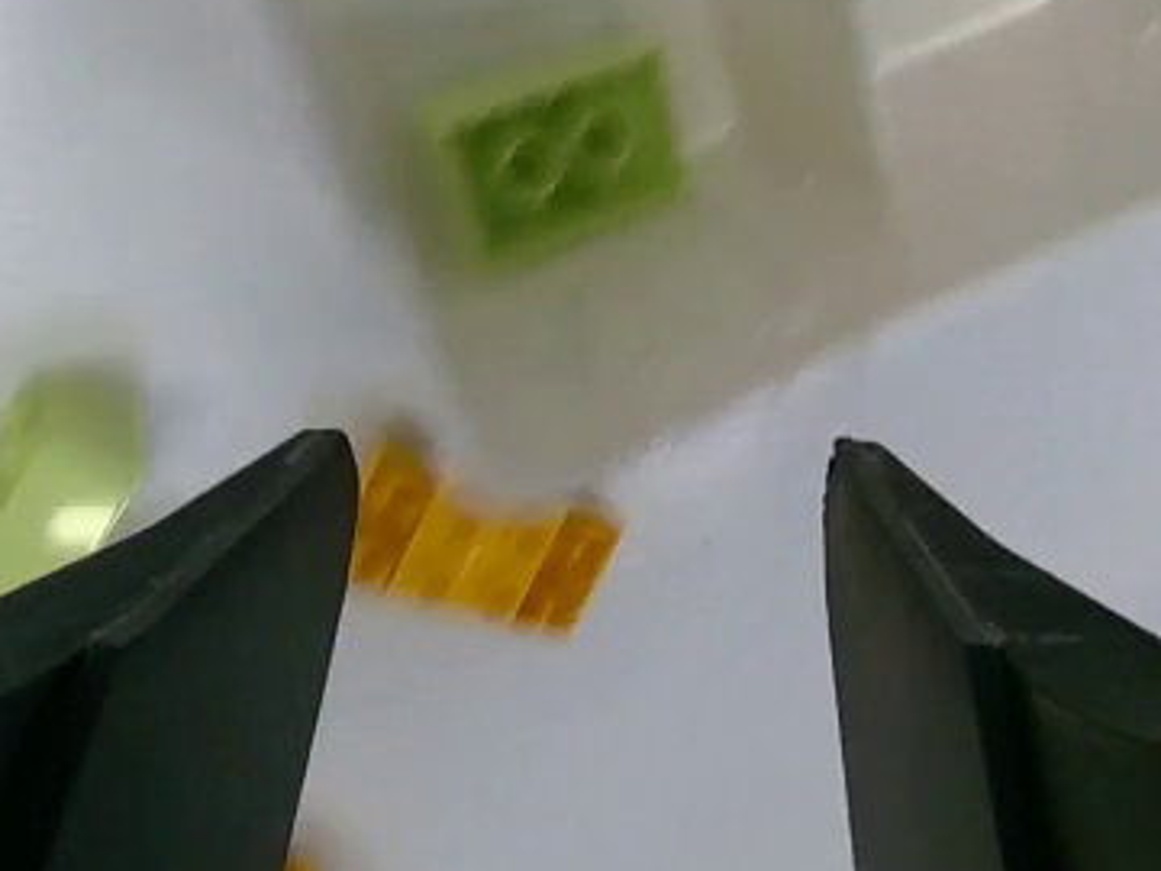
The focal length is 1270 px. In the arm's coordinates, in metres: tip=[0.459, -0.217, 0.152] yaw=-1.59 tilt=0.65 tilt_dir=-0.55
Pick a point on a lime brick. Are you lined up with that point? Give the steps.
Lime brick: pixel (549, 153)
Where the gripper would land, going straight down: (371, 214)
Gap right in the picture ≈ 0.032 m
Gap up in the picture ≈ 0.016 m
Picture right, in the arm's axes = (cos(yaw), sin(yaw)) = (cos(-1.59), sin(-1.59)) = (-0.019, -1.000)
Picture up, in the arm's axes = (-sin(yaw), cos(yaw)) = (1.000, -0.019)
Move = gap right × picture right + gap up × picture up = 0.032 × (-0.019, -1.000) + 0.016 × (1.000, -0.019) = (0.015, -0.032) m
New position = tip + move = (0.459, -0.217) + (0.015, -0.032) = (0.474, -0.249) m
Length of the move = √(0.015² + (-0.032)²) = 0.035 m
Lined up (within 0.02 m)? 0.035 ≥ 0.02, so no
